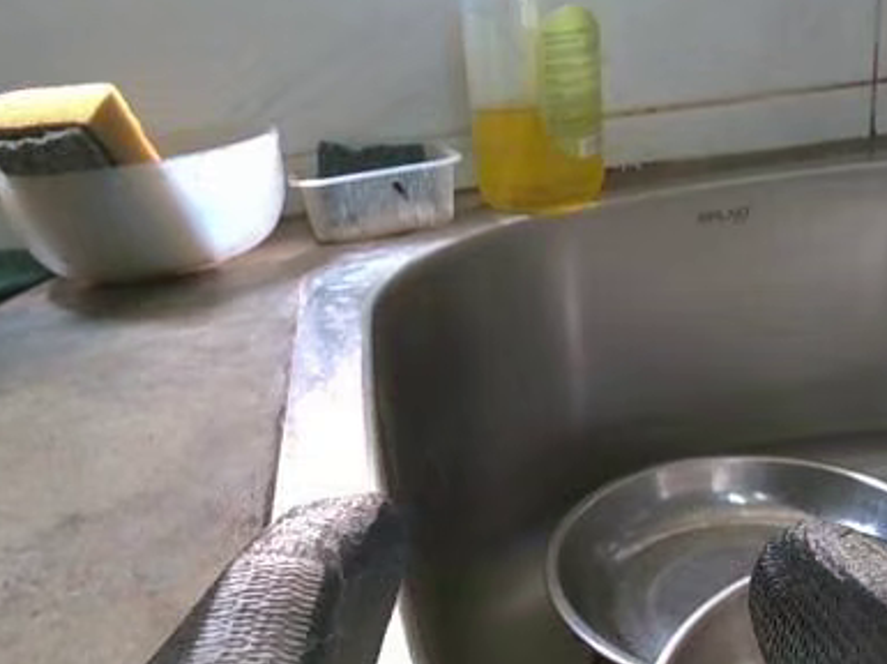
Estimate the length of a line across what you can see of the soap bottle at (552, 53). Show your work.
True span ≈ 6.8 cm
Endpoints: (466, 55), (600, 52)
Span in the image = sqrt((600 - 466)^2 + (55 - 52)^2) = 134 px
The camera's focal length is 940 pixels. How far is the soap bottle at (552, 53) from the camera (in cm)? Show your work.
Depth = focal length * true span / span in the image = 940 * 6.8 / 134 = 47.7 cm
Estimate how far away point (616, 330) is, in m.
0.52
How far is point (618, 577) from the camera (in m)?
0.45
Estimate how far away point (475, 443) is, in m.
0.45
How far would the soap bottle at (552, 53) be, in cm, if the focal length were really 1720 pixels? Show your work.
Depth = focal length * true span / span in the image = 1720 * 6.8 / 134 = 87.3 cm
